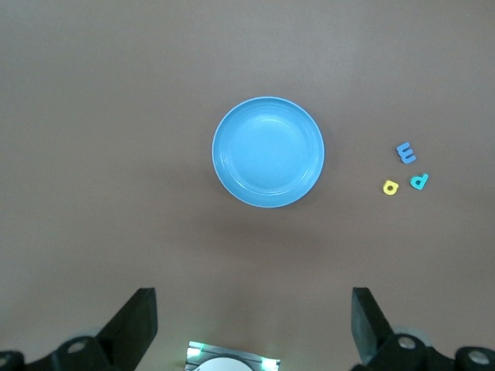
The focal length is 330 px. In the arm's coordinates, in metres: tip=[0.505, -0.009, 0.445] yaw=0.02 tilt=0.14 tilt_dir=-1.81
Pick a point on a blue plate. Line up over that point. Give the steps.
Blue plate: at (268, 148)
Where the gripper would land: (279, 148)
Gap right in the image ≈ -0.019 m
Gap up in the image ≈ 0.001 m
Image right, in the arm's axes = (cos(yaw), sin(yaw)) = (cos(0.02), sin(0.02)) = (1.000, 0.020)
Image up, in the arm's axes = (-sin(yaw), cos(yaw)) = (-0.020, 1.000)
Move = gap right · image right + gap up · image up = -0.019 · (1.000, 0.020) + 0.001 · (-0.020, 1.000) = (-0.019, 0.001) m
Goal = tip + move = (0.505, -0.009) + (-0.019, 0.001) = (0.486, -0.008) m
Length of the move = √((-0.019)² + 0.001²) = 0.019 m
Lined up before moving (within 0.02 m)? 0.019 < 0.02, so yes
